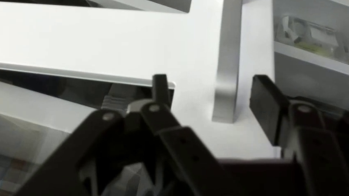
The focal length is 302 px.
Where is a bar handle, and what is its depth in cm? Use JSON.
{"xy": [230, 51], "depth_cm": 18.0}
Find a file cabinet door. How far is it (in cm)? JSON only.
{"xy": [63, 37], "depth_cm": 22.9}
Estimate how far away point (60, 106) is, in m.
0.38
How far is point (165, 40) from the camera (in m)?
0.22
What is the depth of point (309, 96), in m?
0.66
